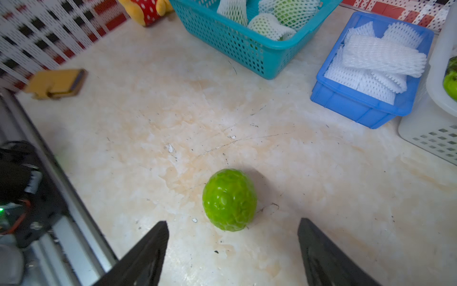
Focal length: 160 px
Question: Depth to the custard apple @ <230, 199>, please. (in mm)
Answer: Roughly 196 millimeters.

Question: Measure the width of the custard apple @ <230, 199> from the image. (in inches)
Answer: I'd estimate 2.9 inches.

